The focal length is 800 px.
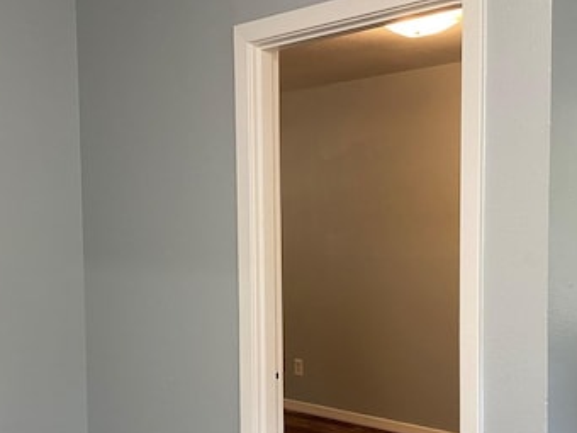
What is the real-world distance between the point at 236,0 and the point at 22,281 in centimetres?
137

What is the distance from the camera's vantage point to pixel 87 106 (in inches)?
129

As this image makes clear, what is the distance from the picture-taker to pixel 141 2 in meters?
3.01

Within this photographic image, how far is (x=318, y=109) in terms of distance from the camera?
5.82 m

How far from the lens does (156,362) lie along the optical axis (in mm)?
2958

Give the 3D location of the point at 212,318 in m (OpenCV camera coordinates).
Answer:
(-0.26, 0.35, 2.74)

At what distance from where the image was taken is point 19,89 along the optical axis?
315cm

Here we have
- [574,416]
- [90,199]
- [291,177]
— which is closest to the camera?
[574,416]

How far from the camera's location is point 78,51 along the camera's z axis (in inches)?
130

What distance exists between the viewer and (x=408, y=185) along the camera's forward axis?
5190 mm

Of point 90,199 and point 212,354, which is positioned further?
point 90,199

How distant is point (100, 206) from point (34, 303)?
461 mm

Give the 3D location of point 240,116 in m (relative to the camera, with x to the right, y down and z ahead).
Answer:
(-0.15, -0.32, 2.60)

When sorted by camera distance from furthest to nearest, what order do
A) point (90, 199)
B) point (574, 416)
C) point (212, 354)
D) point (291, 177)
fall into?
point (291, 177), point (90, 199), point (212, 354), point (574, 416)

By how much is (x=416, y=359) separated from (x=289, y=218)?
1.52 m

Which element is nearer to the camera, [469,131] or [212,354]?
[469,131]

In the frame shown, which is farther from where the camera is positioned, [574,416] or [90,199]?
[90,199]

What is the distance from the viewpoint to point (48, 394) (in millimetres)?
3187

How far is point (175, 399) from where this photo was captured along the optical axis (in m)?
2.89

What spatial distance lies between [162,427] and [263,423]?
1.80ft

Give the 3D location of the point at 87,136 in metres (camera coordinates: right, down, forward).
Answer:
(-0.81, -0.32, 3.27)

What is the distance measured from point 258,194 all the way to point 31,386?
4.30ft

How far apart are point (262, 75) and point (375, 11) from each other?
1.63 ft
